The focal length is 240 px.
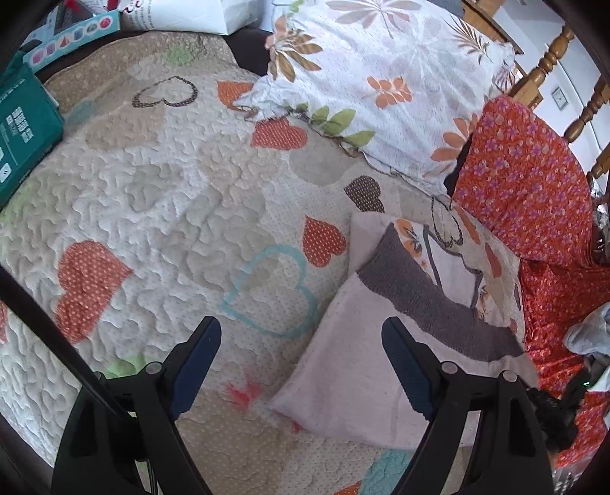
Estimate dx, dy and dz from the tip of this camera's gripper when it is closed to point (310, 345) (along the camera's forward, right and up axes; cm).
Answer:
(5.0, 0.7, -3.9)

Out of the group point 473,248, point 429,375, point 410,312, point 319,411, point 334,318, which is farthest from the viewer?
point 473,248

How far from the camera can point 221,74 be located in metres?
0.337

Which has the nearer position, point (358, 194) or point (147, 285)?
point (147, 285)

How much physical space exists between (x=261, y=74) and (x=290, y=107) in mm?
162

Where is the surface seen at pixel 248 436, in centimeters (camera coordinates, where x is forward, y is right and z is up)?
(14.3, -4.3, -14.5)

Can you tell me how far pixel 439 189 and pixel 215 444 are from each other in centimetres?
55.7

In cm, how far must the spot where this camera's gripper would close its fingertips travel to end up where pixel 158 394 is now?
8.9

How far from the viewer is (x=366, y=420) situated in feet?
0.529

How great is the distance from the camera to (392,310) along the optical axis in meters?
0.226

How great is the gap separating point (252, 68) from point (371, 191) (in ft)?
1.234

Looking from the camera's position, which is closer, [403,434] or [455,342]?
[403,434]

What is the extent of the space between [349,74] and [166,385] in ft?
1.385

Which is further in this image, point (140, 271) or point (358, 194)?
point (358, 194)

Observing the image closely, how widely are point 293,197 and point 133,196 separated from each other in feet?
0.610

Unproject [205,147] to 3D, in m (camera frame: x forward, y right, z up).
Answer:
(0.251, -0.119, 0.133)

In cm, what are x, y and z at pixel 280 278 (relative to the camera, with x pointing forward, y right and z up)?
(22.8, -2.0, -2.3)

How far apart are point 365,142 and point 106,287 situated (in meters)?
0.405

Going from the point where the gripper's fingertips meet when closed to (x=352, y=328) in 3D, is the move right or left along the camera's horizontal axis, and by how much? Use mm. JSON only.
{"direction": "right", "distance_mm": 47}

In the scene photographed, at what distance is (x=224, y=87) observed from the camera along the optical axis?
316 millimetres

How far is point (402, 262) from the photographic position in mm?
252

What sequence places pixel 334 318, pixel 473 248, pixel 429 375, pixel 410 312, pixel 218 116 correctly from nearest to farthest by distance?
pixel 429 375
pixel 334 318
pixel 410 312
pixel 218 116
pixel 473 248

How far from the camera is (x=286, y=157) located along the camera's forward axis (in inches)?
11.86

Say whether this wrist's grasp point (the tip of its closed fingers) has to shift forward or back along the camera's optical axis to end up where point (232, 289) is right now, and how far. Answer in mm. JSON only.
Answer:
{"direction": "forward", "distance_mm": 72}

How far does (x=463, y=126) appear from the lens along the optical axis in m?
0.306

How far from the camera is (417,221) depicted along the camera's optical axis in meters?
0.358

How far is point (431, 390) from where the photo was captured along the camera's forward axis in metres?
0.060
